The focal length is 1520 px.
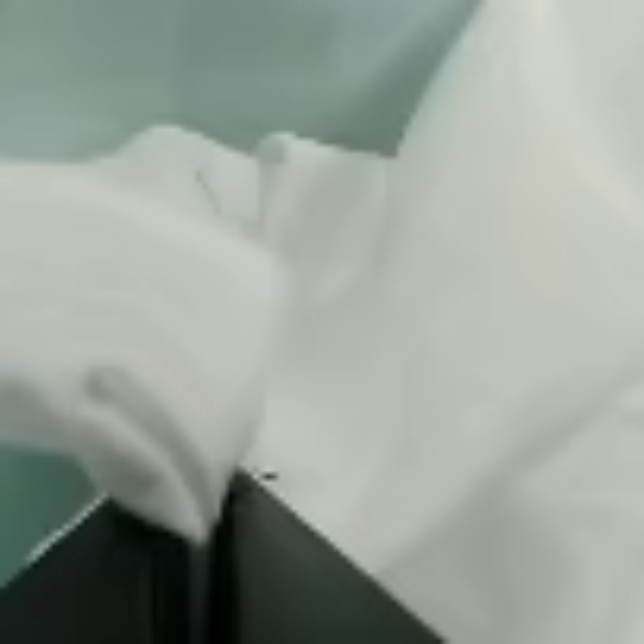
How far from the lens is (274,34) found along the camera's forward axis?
1.068ft

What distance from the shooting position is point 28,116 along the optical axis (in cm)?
28.9

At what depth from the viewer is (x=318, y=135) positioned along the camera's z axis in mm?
328

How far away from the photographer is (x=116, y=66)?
11.89 inches

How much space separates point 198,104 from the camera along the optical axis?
0.31m

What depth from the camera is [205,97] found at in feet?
1.03

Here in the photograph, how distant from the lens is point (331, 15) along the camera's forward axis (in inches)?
13.19
